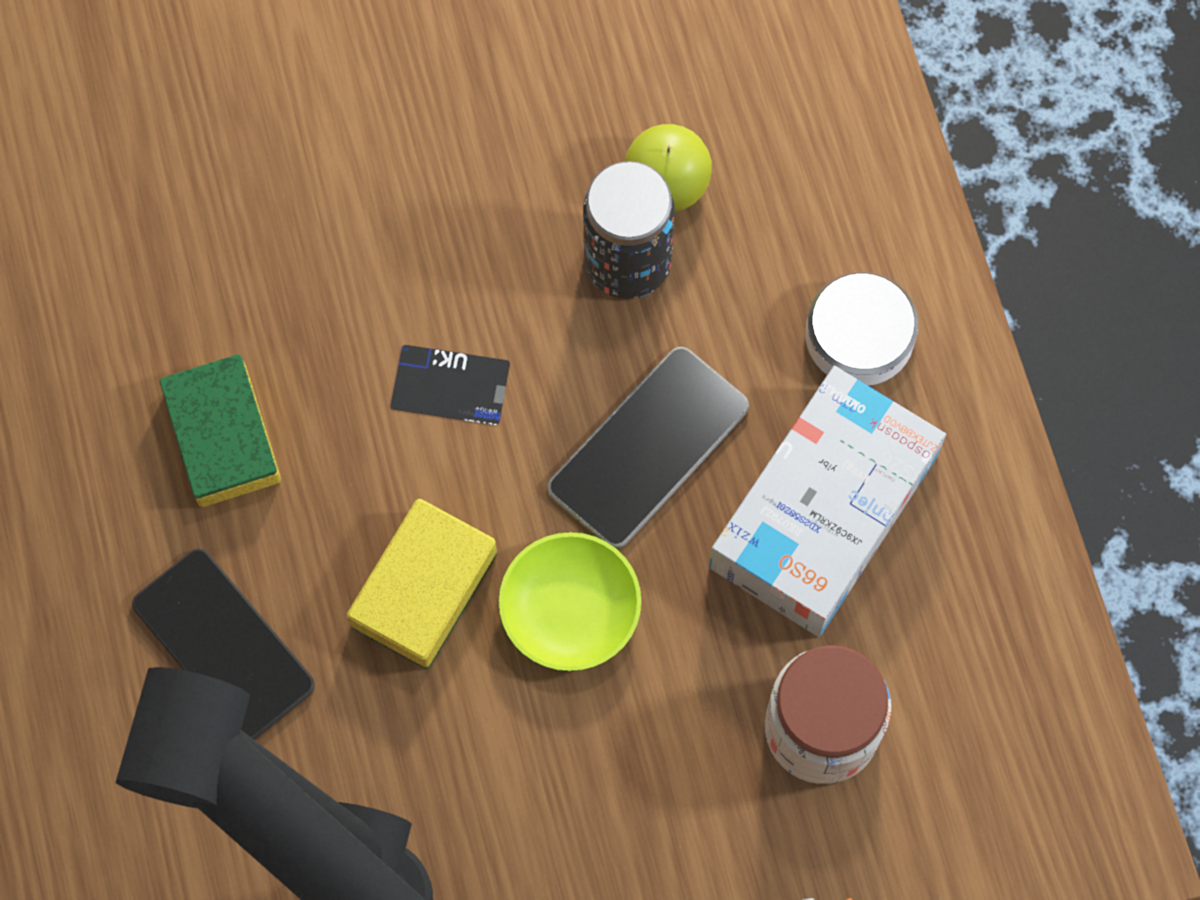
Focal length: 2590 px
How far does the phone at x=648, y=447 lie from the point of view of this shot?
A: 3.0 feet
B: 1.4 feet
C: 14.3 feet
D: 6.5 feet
D

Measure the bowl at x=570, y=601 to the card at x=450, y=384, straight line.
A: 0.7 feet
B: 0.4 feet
A

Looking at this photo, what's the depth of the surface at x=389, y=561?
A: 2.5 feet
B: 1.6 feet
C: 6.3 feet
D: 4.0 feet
C

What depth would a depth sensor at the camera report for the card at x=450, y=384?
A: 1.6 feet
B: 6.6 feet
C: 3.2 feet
B

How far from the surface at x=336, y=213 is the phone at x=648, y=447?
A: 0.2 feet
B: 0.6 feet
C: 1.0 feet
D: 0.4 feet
C

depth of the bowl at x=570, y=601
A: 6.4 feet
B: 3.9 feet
A

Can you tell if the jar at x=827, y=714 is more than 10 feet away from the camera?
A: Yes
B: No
B

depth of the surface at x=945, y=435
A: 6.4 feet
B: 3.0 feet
A

